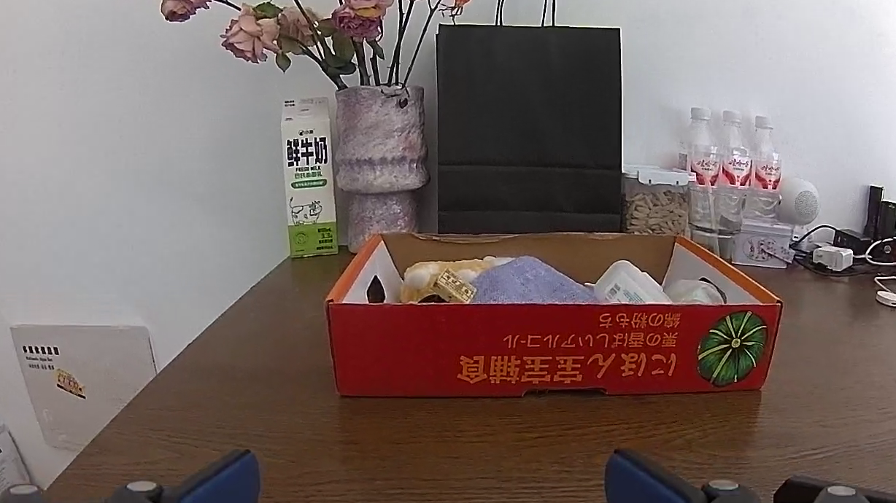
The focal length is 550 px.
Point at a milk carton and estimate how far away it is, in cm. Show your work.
Pixel: (306, 128)
Endpoints: (285, 178), (332, 176)
Size in pixels = sqrt((332 - 285)^2 + (178 - 176)^2) = 47 px
True size: about 6.8 cm
Distance = focal length * true size / size in pixels = 550 * 6.8 / 47 = 79.6 cm
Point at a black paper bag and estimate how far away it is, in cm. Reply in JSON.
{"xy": [529, 102], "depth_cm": 68.8}
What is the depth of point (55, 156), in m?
0.853
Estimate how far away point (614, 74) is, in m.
0.652
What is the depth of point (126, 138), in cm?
83.8
